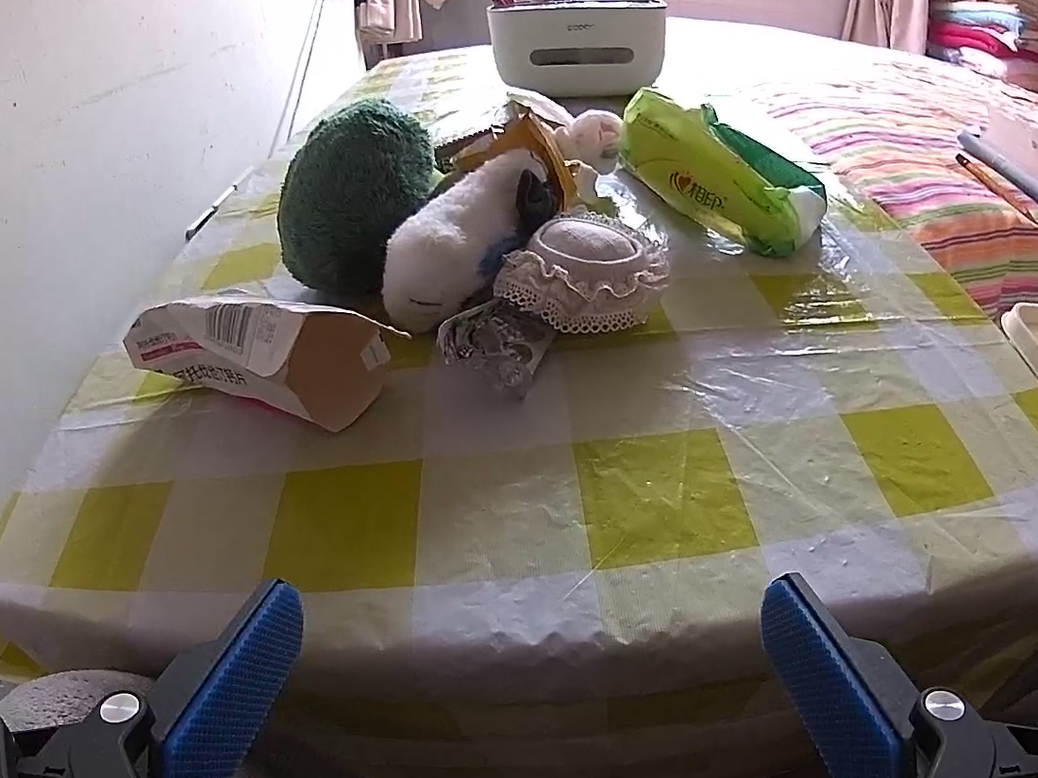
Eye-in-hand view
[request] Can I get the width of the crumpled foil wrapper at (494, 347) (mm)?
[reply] 31 millimetres
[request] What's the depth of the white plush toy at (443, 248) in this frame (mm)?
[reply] 229 millimetres
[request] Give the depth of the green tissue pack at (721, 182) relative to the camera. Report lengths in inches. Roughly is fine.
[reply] 12 inches
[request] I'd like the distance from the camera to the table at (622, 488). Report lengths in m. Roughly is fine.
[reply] 0.20 metres
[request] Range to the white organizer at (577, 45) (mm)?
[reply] 530 millimetres
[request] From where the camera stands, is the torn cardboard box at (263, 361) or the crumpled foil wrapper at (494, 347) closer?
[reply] the torn cardboard box
